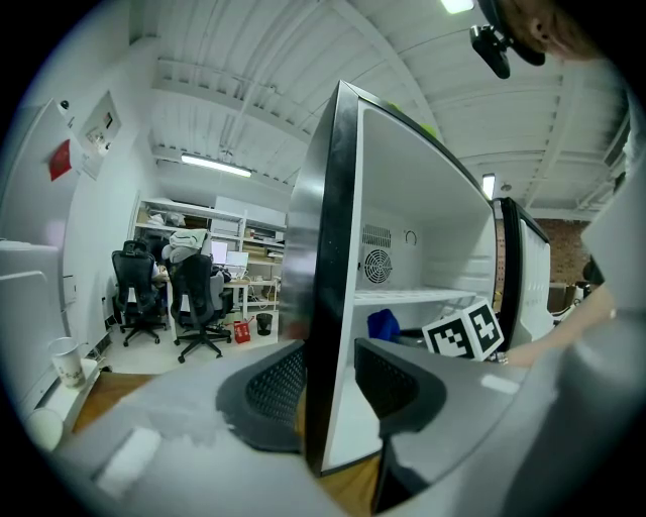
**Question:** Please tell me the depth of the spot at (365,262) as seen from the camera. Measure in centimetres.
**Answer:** 34.4cm

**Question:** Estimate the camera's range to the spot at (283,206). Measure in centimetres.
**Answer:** 373.5cm

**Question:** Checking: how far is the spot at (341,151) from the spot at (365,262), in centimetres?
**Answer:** 26.9cm

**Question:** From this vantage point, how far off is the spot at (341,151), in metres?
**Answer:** 0.099m

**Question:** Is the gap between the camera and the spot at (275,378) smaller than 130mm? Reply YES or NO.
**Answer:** YES

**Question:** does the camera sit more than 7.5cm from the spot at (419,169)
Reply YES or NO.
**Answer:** YES

